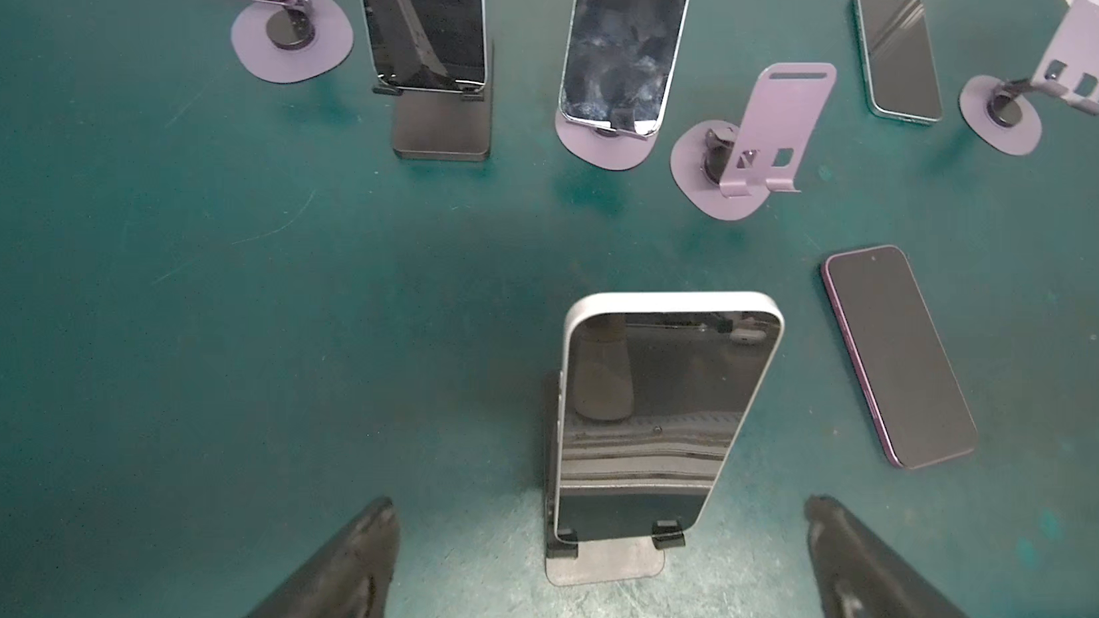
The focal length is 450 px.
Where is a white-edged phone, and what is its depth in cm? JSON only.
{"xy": [659, 416], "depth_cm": 16.6}
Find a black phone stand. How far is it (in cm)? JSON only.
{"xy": [604, 563], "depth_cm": 26.0}
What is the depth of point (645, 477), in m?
0.19
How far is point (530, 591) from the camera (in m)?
0.26
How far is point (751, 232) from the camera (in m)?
0.35
